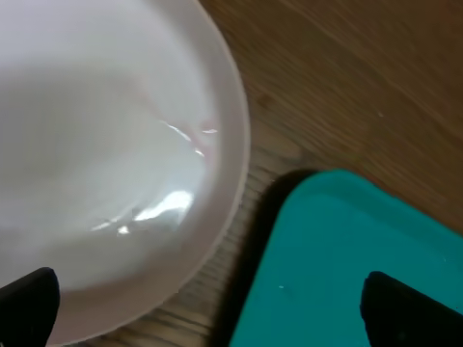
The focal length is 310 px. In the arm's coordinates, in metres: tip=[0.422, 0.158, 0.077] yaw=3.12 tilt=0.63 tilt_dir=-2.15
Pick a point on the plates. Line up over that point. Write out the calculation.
Plates: pixel (45, 125)
Where the gripper would land: (155, 245)
Gap right in the image: about -0.056 m
Gap up in the image: about 0.062 m
Image right, in the arm's axes = (cos(yaw), sin(yaw)) = (cos(3.12), sin(3.12)) = (-1.000, 0.022)
Image up, in the arm's axes = (-sin(yaw), cos(yaw)) = (-0.022, -1.000)
Move = gap right * image right + gap up * image up = -0.056 * (-1.000, 0.022) + 0.062 * (-0.022, -1.000) = (0.055, -0.063) m
Goal = tip + move = (0.422, 0.158) + (0.055, -0.063) = (0.477, 0.095) m
Distance to move = sqrt(0.055^2 + (-0.063)^2) = 0.084 m
Already lined up (within 0.02 m)? 0.084 >= 0.02, so no
